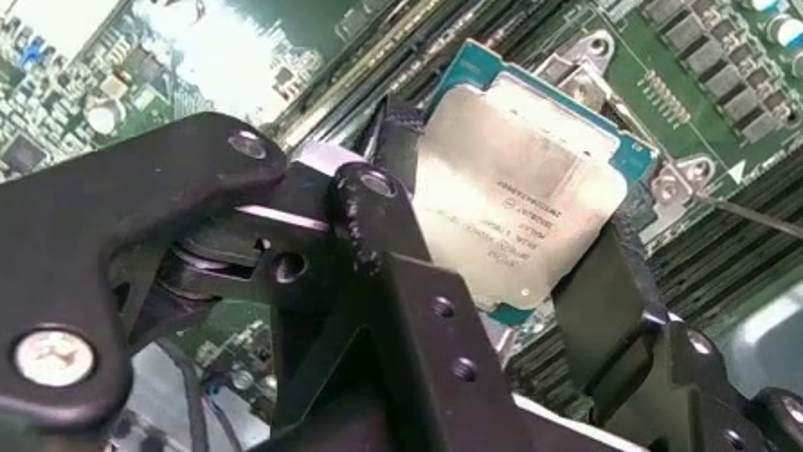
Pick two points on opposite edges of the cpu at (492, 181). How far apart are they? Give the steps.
Physical size ≈ 4.3 cm
Opposite edges: (419, 136), (591, 242)
Apparent size = √((591 − 419)² + (242 − 136)²) = 202 px
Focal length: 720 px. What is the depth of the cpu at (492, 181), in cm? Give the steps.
Depth = focal length × physical size ÷ apparent size = 720 × 4.3 ÷ 202 = 15.3 cm
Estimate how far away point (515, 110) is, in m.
0.140
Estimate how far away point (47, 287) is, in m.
0.068
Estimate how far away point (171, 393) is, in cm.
30.4
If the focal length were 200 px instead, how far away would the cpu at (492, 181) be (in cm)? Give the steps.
Depth = focal length × physical size ÷ apparent size = 200 × 4.3 ÷ 202 = 4.3 cm
